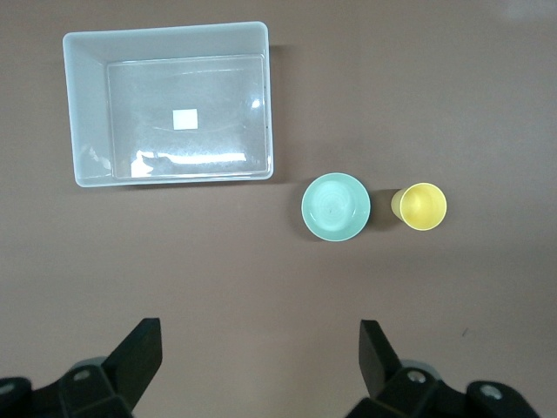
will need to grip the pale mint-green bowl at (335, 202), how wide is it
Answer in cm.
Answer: ~12.4cm
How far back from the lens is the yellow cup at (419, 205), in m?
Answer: ~0.596m
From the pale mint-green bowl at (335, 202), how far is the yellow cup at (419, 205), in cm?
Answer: ~14.7cm
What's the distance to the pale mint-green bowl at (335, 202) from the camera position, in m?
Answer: ~0.631m
